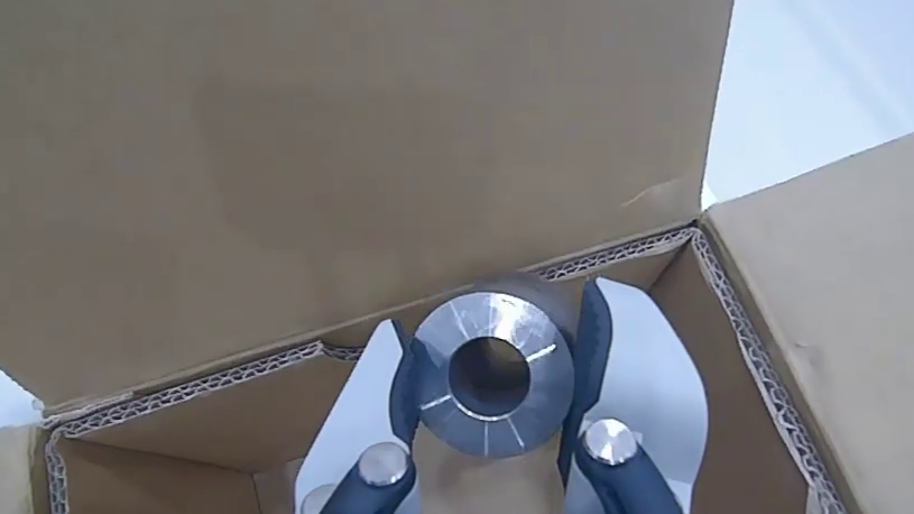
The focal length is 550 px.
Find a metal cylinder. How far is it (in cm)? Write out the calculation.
Position in the image: (497, 364)
Edge pixels: (490, 286), (498, 457)
Apparent size = sqrt((498 - 490)^2 + (457 - 286)^2) = 171 px
Real size: about 3.7 cm
Distance = focal length * real size / apparent size = 550 * 3.7 / 171 = 11.9 cm
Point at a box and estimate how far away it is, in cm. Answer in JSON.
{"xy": [167, 126], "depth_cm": 11.6}
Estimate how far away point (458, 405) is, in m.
0.116
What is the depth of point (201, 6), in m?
0.102
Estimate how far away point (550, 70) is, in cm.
13.7
